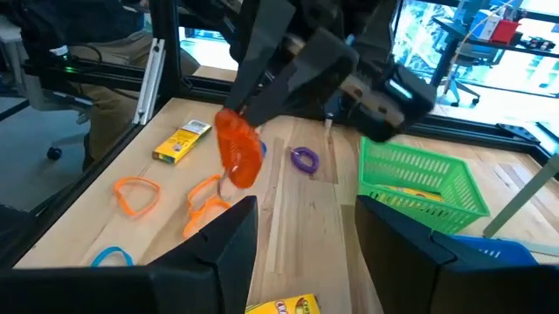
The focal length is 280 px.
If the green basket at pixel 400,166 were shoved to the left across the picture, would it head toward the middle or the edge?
the middle
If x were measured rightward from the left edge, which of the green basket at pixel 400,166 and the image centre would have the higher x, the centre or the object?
the object
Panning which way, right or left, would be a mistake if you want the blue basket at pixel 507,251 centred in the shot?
left
